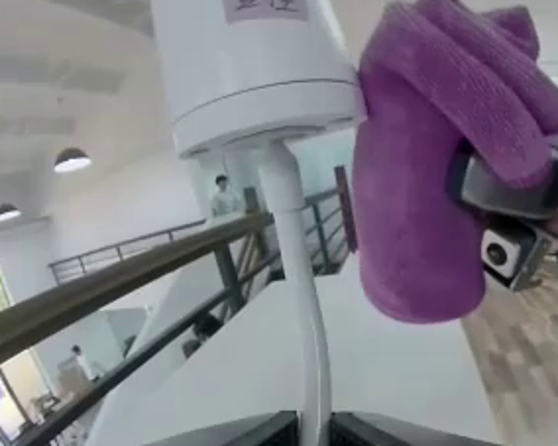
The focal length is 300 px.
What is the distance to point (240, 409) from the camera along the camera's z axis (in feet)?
1.436

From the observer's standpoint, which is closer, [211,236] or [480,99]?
[480,99]

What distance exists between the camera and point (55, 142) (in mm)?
5344

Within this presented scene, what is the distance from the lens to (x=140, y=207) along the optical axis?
5636mm

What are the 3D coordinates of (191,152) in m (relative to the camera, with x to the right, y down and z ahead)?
(-0.029, -0.024, 0.098)

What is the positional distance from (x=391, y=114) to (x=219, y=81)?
0.059m

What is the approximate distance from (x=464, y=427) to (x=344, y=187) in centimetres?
389.8

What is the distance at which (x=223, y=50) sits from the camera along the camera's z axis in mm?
82

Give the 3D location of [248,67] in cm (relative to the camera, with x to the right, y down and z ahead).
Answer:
(-0.9, -4.4, 8.2)

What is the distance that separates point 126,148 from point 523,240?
6092mm

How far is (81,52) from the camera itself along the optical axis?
360.2cm

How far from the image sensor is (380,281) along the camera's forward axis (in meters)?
0.131

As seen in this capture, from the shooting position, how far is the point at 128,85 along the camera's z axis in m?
4.810

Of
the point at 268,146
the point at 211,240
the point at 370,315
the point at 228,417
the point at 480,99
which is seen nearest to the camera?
the point at 480,99

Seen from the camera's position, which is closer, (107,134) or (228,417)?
(228,417)

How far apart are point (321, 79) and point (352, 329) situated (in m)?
0.610

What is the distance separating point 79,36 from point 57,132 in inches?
110.22

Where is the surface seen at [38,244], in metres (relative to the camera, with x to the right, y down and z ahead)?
(-5.866, 0.346, 6.283)

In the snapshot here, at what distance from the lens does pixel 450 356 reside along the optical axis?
40.8 centimetres

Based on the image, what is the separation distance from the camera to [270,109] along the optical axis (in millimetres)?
103

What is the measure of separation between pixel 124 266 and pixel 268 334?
1.311ft

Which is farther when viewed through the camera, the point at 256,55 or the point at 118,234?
the point at 118,234

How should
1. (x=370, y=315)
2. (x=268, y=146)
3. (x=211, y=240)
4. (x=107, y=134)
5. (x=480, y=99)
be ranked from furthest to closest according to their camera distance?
(x=107, y=134), (x=211, y=240), (x=370, y=315), (x=268, y=146), (x=480, y=99)
